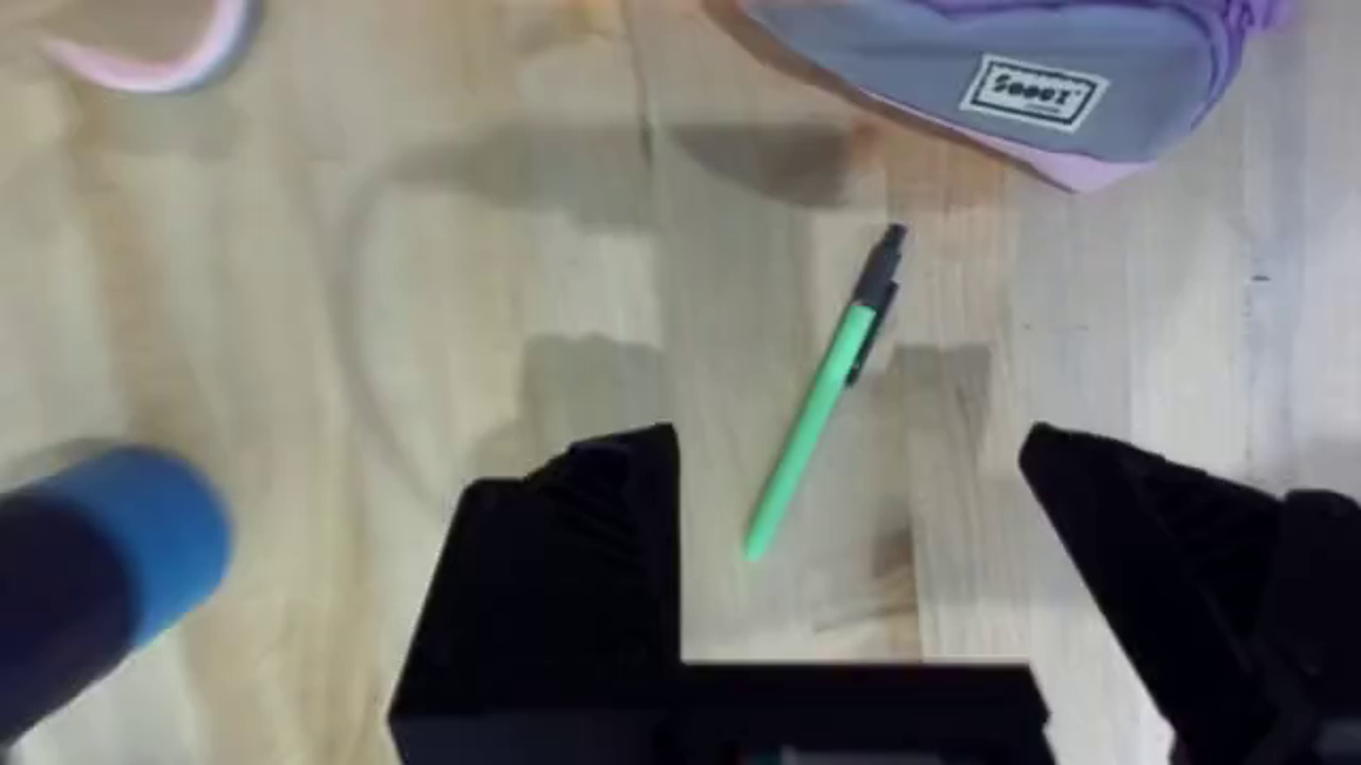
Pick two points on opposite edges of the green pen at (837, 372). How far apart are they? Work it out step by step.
Real size ≈ 14.7 cm
Edge pixels: (753, 560), (903, 227)
Size in the image = √((903 - 753)² + (560 - 227)²) = 365 px
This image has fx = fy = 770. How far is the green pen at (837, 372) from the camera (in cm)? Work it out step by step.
Depth = focal length · real size / size in the image = 770 · 14.7 / 365 = 31.0 cm
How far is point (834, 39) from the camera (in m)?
0.24
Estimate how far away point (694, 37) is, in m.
0.29
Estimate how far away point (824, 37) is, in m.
0.24
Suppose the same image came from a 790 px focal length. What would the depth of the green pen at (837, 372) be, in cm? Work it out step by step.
Depth = focal length · real size / size in the image = 790 · 14.7 / 365 = 31.8 cm
